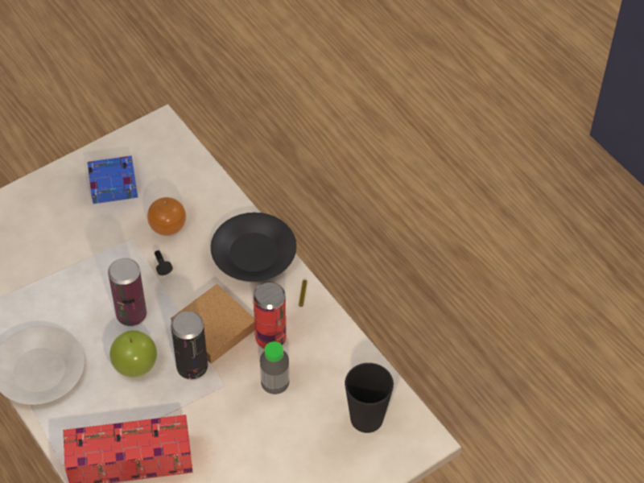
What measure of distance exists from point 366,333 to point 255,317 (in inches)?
34.36

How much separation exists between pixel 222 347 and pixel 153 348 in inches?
4.63

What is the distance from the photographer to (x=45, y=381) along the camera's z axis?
241.9cm

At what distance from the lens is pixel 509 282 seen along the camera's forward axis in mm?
3333

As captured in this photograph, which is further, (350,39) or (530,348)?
(350,39)

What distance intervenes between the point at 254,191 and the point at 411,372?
0.616 metres

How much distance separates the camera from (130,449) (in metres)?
2.272

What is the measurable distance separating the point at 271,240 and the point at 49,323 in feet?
1.363

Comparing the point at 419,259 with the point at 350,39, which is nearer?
the point at 419,259

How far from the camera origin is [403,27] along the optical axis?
381.1 cm

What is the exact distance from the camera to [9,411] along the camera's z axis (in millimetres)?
3123

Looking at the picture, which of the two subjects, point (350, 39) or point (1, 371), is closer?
point (1, 371)

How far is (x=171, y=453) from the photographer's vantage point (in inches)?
89.30

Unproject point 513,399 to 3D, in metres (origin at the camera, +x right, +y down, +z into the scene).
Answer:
(0.413, 0.342, 3.151)

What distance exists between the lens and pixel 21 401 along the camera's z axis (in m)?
2.377

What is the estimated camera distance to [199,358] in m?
2.380

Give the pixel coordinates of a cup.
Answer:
[368,390]

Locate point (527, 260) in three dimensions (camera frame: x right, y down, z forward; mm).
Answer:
(475, 44, 3371)
